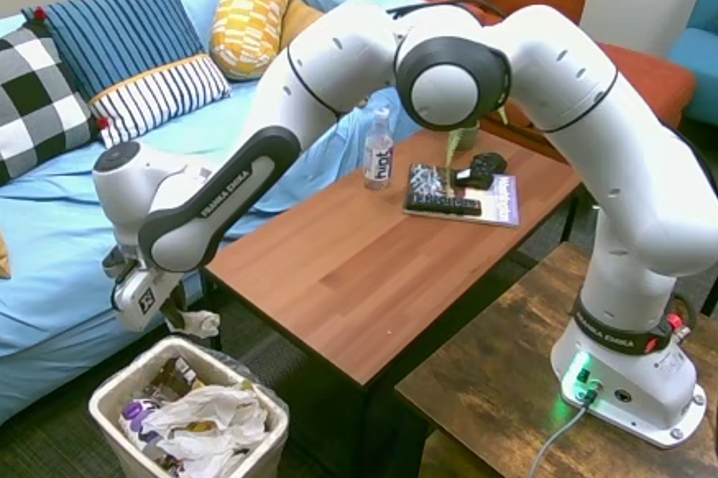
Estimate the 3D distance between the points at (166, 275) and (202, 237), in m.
0.217
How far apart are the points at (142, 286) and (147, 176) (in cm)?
17.2
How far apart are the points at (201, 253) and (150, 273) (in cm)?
17.1
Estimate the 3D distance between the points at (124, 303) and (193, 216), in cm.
21.8
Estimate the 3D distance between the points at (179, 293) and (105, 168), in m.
0.276
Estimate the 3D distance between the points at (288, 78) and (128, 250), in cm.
36.0
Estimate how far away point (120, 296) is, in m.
0.924
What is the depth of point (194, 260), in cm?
82.9
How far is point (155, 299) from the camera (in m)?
0.978
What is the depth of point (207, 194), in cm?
79.2
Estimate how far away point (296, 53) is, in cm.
77.4
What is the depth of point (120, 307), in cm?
92.9
